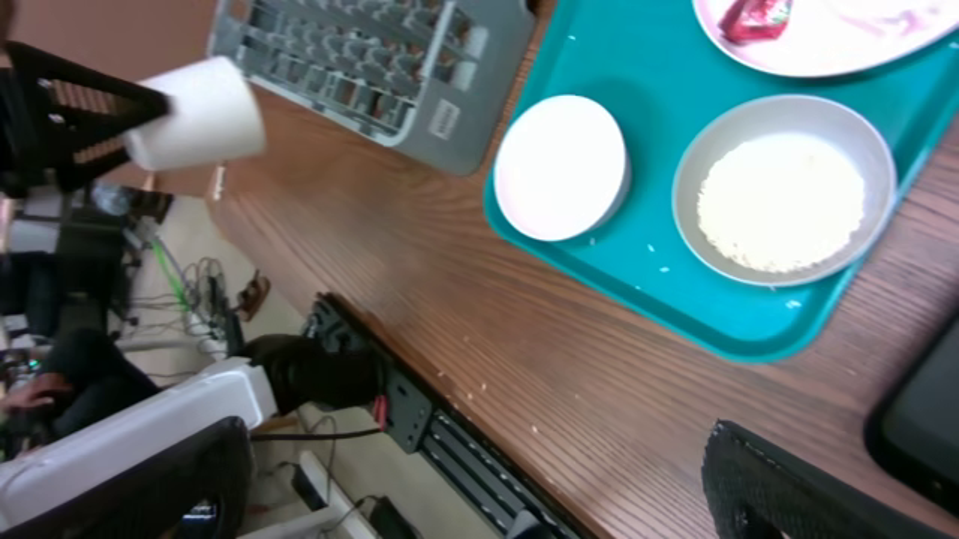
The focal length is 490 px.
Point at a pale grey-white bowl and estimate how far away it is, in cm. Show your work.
Pixel: (806, 114)
Opposite edges: (785, 95), (785, 285)
Size in pixels = 285 − 95 = 190 px
Physical size ≈ 12.1 cm
Distance from the camera = focal length × physical size ÷ size in pixels = 490 × 12.1 ÷ 190 = 31.2 cm
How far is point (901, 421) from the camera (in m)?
0.286
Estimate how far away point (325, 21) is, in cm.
67.3
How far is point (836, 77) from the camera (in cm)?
32.4
